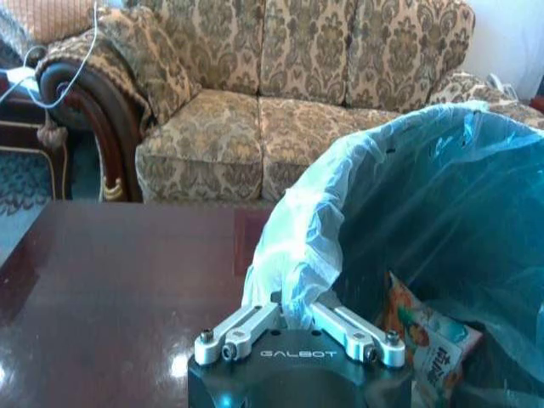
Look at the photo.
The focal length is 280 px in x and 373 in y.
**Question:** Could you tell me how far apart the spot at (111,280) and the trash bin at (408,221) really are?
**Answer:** Roughly 0.577 metres.

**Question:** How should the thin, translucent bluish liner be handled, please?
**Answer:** Please grip it gently by its gathered edge and avoid pulling hard, as the thin plastic could tear.

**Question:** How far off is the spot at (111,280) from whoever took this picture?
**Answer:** Roughly 0.579 metres.

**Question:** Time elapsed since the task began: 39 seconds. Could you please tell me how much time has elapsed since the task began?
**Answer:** 39 seconds have elapsed since the task began.

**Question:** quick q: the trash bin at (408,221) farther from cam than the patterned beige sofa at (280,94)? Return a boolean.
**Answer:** False

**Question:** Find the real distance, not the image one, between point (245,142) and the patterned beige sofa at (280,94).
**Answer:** Roughly 0.522 metres.

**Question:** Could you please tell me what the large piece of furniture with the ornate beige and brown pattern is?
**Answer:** It is an upholstered sofa.

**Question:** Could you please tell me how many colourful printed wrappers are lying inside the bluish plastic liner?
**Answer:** There is one colourful printed wrapper inside the liner.

